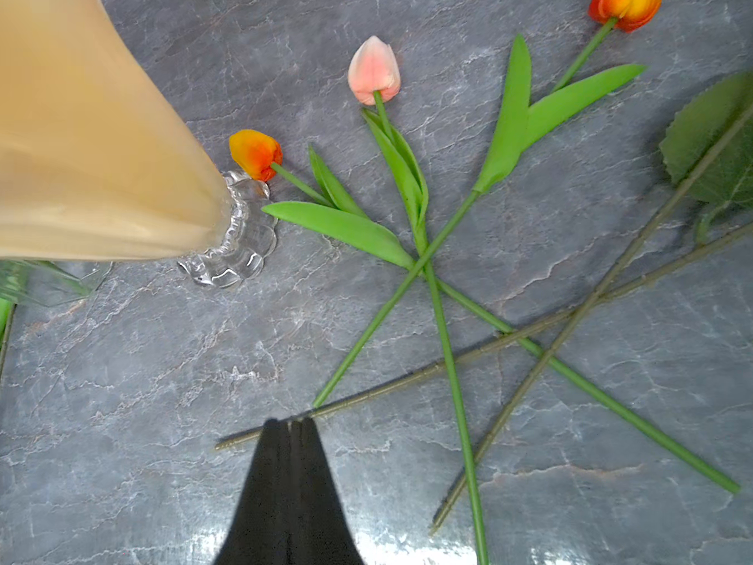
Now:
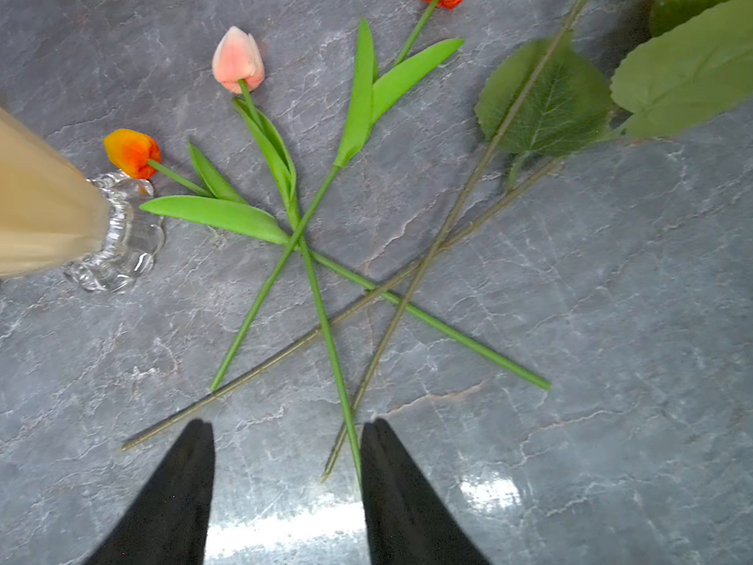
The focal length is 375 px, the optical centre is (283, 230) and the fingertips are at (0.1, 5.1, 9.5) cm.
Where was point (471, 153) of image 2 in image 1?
[643, 195]
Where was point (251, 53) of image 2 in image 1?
[390, 64]
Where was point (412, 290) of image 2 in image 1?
[560, 342]
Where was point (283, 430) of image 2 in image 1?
[387, 466]
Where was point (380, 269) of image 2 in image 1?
[517, 312]
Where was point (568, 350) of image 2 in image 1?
out of view
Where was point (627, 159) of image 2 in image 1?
out of view
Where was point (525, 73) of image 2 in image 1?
[731, 111]
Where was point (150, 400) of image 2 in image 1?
[247, 404]
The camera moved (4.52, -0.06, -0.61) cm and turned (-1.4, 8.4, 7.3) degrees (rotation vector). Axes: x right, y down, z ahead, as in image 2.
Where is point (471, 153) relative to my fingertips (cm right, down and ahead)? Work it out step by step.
Match in image 1: (643, 195)
Lens distortion: small
With the camera's turn undone = (643, 195) rotated by (1.4, -8.4, -7.3) degrees = (544, 153)
Disparity in x = 544 - 471 = 73 px
Pixels from centre = 544 - 283 = 261 px
Depth = (focal length × move right - pixels from centre × move ahead) / disparity = (375 × 4.52 - 261 × (-0.61)) / 73 = (1695 - (-159.21)) / 73 = 1854.21 / 73 = 25.4 cm
Right of the camera ≈ 12.8 cm
Down from the camera ≈ -4.9 cm
From the fingertips = (right, down, depth) - fingertips = (12.8, -4.9, 25.4) - (0.1, 5.1, 9.5) = (12.7, -10.0, 15.9) cm
Is that point where the fingertips would close? no
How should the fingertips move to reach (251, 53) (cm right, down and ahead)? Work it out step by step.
Match in image 1: (390, 64)
Lens distortion: small
With the camera's turn undone = (390, 64) rotated by (1.4, -8.4, -7.3) degrees = (312, 49)
Disparity in x = 312 - 251 = 61 px
Pixels from centre = 312 - 283 = 29 px
Depth = (focal length × move right - pixels from centre × move ahead) / disparity = (375 × 4.52 - 29 × (-0.61)) / 61 = (1695 - (-17.69)) / 61 = 1712.69 / 61 = 28.1 cm
Right of the camera ≈ -2.4 cm
Down from the camera ≈ -12.4 cm
From the fingertips = (right, down, depth) - fingertips = (-2.4, -12.4, 28.1) - (0.1, 5.1, 9.5) = (-2.5, -17.5, 18.6) cm
Is that point where the fingertips would close? no
